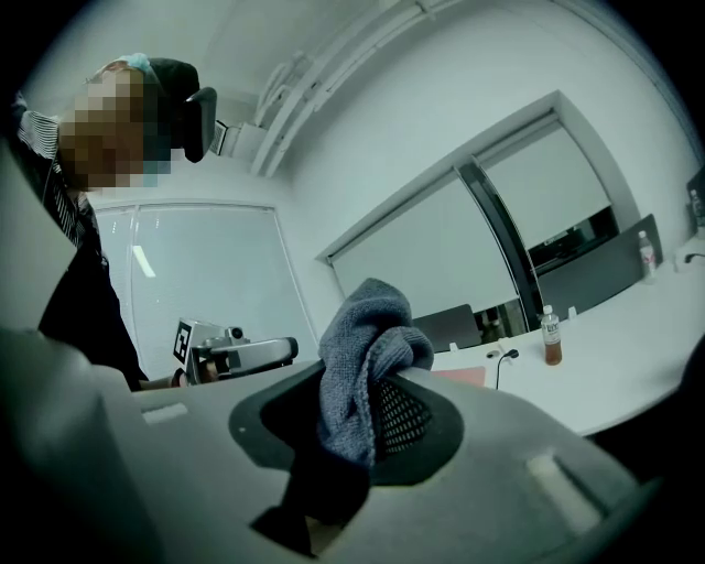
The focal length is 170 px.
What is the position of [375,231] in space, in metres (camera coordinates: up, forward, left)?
(0.363, 1.254, -0.185)

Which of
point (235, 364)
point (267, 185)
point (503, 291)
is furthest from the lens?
point (267, 185)

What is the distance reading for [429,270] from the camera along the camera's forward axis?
102.9 cm

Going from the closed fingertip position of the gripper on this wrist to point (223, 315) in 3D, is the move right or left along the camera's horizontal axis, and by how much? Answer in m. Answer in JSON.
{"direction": "left", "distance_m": 0.805}

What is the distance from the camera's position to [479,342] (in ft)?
2.337

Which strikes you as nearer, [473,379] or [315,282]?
[473,379]

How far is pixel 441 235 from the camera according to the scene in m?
0.945

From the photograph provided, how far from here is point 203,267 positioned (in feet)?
2.932

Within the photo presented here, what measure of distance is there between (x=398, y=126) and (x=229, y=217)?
1397 millimetres

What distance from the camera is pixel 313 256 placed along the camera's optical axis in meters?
1.535

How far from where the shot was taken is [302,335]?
1224 mm

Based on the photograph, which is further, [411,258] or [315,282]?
[315,282]

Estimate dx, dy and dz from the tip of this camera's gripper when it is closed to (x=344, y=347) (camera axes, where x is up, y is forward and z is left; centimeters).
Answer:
(1.8, -2.4, -0.3)

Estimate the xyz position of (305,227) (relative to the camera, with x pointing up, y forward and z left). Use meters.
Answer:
(0.508, 1.581, 0.448)

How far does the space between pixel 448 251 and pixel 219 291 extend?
147.7 centimetres

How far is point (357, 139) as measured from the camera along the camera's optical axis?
1056mm

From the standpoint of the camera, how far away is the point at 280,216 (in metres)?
1.452

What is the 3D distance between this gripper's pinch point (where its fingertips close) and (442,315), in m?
0.896

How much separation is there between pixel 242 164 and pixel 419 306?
2090mm

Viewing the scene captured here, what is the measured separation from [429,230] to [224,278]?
4.561 feet

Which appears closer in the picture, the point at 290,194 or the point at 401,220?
the point at 401,220

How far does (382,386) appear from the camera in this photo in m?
0.079

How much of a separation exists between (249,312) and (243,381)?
116.6 cm

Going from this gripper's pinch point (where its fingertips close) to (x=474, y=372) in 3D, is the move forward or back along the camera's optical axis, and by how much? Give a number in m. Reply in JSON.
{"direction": "forward", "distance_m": 0.451}

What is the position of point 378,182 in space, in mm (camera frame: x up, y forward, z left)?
(641, 1011, -181)

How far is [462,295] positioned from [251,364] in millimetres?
1087

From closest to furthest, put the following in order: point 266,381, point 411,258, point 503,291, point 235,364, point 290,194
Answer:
point 266,381 → point 235,364 → point 503,291 → point 411,258 → point 290,194
